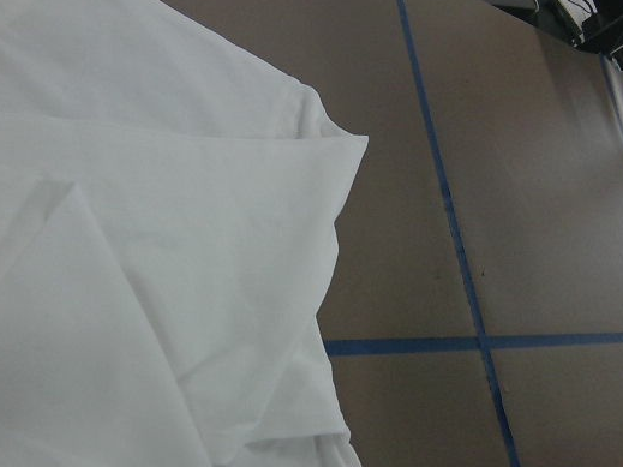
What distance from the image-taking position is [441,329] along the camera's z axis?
15.98 inches

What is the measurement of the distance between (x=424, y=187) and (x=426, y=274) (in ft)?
0.256

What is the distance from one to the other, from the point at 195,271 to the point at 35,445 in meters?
0.113

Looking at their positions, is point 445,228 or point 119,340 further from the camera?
point 445,228

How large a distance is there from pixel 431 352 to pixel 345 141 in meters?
0.158

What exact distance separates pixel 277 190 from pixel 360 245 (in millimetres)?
79

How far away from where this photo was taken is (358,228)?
397 mm

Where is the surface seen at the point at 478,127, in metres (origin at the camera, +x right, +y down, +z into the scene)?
(0.160, -0.101, 0.545)

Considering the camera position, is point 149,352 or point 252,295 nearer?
point 149,352

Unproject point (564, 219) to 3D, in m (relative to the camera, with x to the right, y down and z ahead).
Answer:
(0.256, -0.014, 0.574)

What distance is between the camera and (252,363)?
290mm

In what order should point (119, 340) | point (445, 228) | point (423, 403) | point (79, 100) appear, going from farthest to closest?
point (445, 228) > point (423, 403) > point (79, 100) > point (119, 340)

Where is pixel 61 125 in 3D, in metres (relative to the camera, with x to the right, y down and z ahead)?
(-0.132, -0.057, 0.293)

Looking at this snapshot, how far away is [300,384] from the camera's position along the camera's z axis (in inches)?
11.86

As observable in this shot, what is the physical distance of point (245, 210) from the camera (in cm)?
33.4

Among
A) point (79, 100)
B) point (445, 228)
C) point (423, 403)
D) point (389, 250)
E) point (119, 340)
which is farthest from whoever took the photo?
point (445, 228)

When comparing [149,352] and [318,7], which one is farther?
[318,7]

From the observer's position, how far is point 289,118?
393 mm

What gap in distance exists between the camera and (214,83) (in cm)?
36.6

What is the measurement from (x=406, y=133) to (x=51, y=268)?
0.310 meters

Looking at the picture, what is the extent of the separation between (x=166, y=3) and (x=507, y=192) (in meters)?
0.342

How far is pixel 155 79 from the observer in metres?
0.340

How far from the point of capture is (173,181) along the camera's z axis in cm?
31.7
